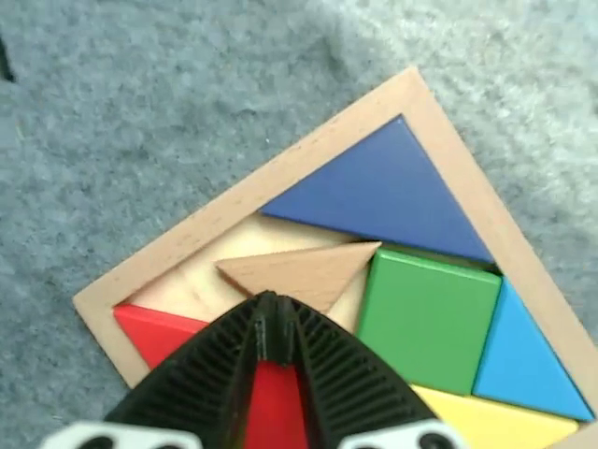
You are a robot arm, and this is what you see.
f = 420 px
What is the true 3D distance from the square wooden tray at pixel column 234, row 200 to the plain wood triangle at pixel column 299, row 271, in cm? Approx. 2.8 centimeters
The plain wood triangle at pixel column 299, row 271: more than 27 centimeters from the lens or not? No
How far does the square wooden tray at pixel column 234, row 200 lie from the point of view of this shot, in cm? Approx. 12.2 centimeters
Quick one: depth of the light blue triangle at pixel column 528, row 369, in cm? Approx. 12.0 centimeters
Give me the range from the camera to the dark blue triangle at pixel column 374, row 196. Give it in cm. Approx. 11.8 centimeters
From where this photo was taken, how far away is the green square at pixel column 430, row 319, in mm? Approx. 120 millimeters
